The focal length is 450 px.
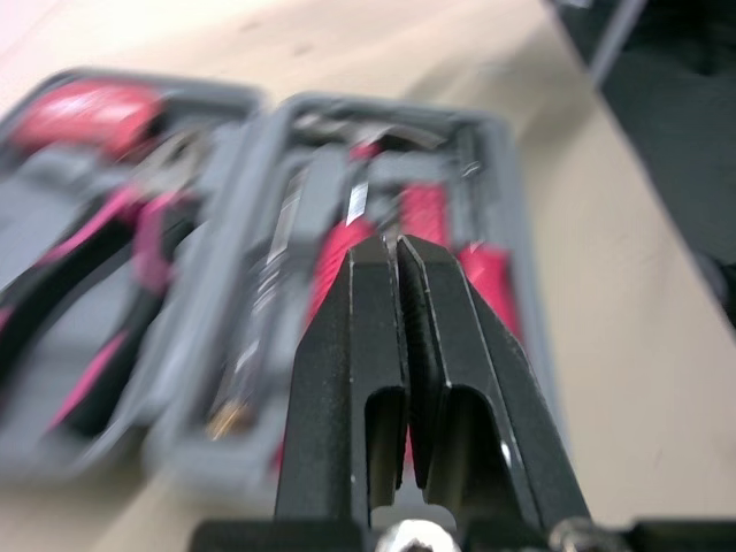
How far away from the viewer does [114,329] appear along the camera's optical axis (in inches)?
6.42

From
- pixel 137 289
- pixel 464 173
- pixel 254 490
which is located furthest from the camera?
pixel 464 173

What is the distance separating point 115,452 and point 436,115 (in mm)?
217

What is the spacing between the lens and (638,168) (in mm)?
260

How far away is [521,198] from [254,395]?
0.154 metres

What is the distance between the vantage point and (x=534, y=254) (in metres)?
0.192

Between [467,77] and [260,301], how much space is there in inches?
9.61

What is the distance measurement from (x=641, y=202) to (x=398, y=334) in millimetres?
230

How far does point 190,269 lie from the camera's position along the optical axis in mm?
179

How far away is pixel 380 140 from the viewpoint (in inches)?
9.42

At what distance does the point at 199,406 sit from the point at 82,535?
43 mm

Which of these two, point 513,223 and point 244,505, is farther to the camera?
point 513,223

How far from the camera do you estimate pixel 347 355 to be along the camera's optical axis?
0.203 ft

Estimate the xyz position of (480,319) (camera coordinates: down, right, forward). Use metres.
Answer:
(0.007, 0.017, 0.067)

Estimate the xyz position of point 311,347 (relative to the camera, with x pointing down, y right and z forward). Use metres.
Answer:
(0.010, -0.008, 0.063)

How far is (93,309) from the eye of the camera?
17.0cm

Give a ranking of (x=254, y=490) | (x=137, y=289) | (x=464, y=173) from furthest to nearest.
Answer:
(x=464, y=173), (x=137, y=289), (x=254, y=490)

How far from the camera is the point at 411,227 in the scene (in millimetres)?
202

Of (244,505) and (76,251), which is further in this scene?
(76,251)

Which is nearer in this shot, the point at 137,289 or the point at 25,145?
the point at 137,289

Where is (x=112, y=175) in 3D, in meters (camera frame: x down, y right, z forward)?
(-0.048, -0.123, 0.215)

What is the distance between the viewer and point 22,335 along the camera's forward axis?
0.529 ft

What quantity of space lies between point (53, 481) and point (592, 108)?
0.346 metres
